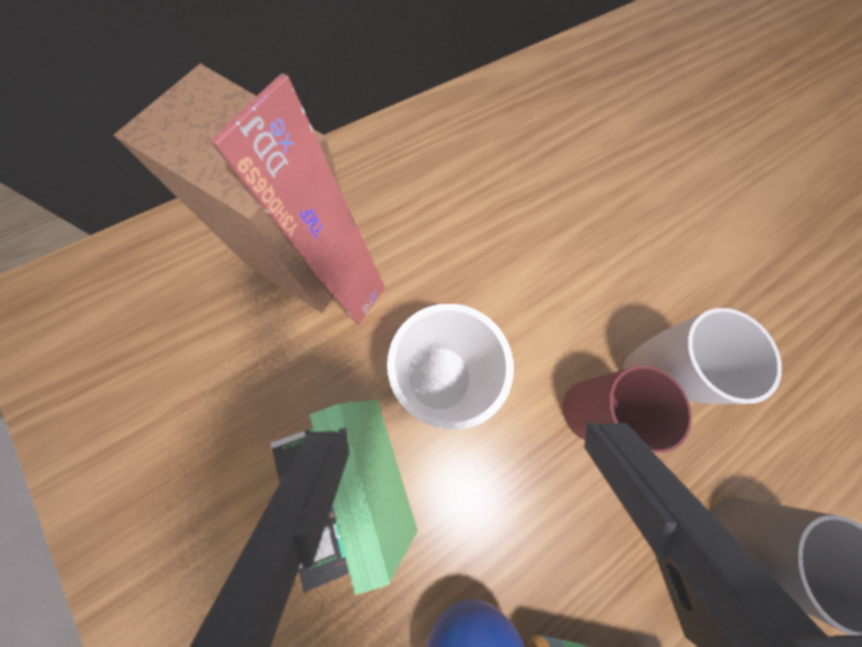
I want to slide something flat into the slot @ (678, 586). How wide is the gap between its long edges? 0.015 m
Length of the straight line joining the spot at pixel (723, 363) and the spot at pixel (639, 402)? 0.070 m
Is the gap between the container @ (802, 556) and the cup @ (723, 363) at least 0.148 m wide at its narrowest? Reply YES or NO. NO
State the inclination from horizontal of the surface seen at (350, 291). 78°
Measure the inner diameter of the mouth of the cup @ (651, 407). 0.054 m
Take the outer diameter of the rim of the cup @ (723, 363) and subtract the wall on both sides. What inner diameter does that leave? 0.061 m
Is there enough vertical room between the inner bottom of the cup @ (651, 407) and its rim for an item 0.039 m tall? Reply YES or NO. YES
